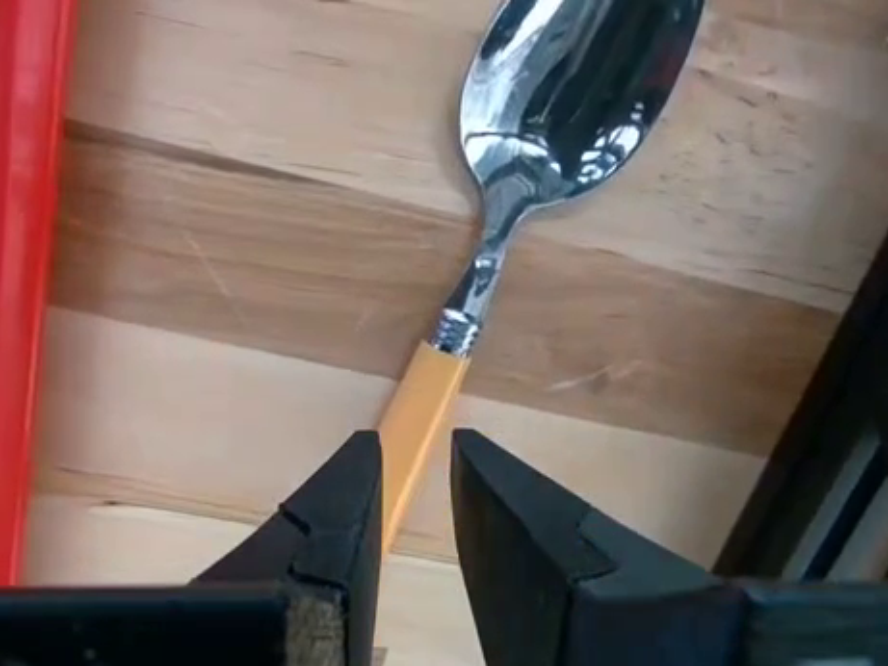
Operator: how far away is the spoon at x=557, y=120 from the camera in this shot
Robot: 0.138 m
Operator: Which way should I jog the tool to line it up with the spoon at x=557, y=120, left or right?
Robot: Right
Operator: how about the spoon at x=557, y=120, up or down from the gripper's centerline in the gripper cam?
Robot: Up
